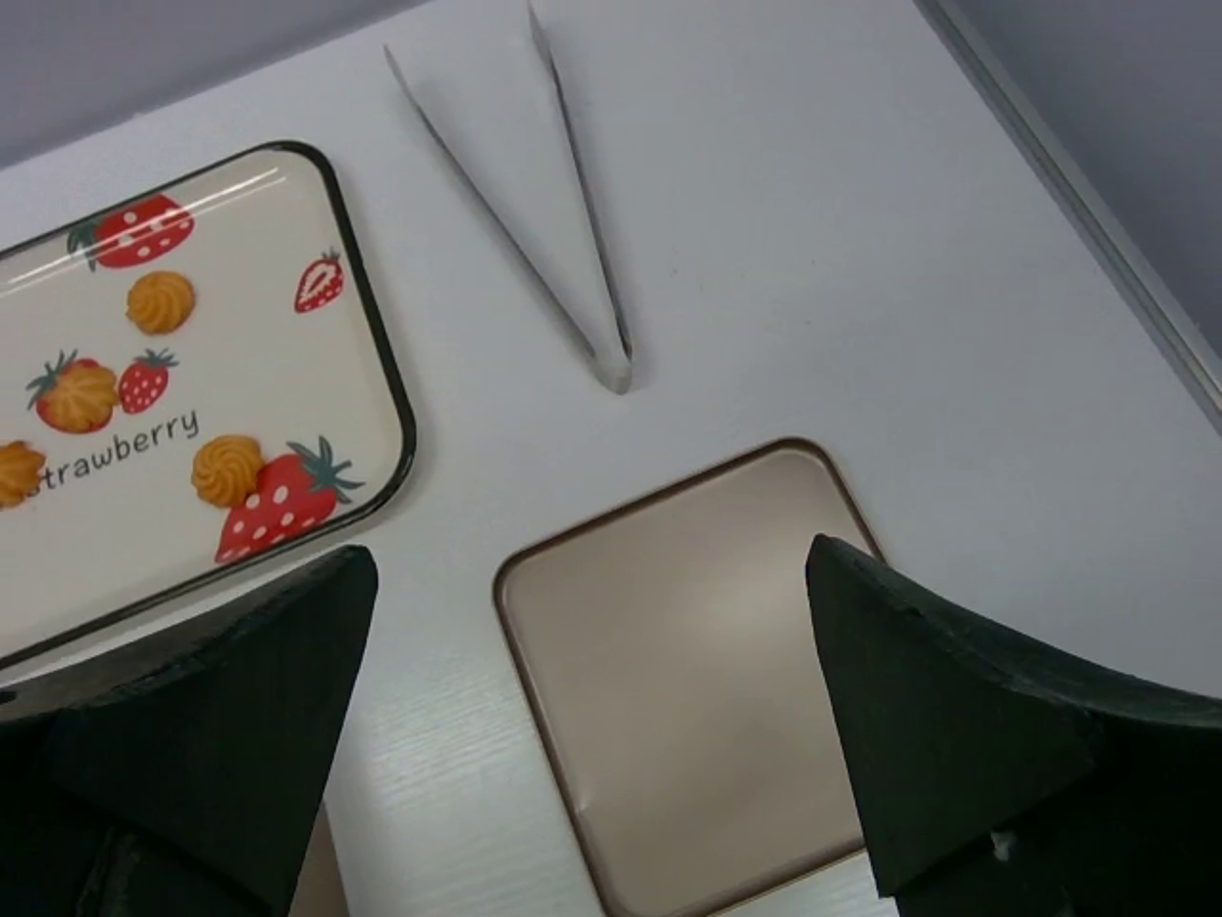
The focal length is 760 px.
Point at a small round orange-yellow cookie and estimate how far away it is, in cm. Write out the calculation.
Location: (226, 463)
Opposite edges: (214, 505), (237, 436)
Size in pixels = sqrt((237 - 214)**2 + (505 - 436)**2) = 73 px
True size ~ 4.0 cm
Depth = focal length * true size / size in pixels = 760 * 4.0 / 73 = 41.6 cm
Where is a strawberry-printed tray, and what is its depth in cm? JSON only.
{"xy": [205, 411], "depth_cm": 43.6}
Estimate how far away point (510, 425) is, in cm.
41.3
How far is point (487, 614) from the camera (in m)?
0.382
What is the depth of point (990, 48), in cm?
47.0
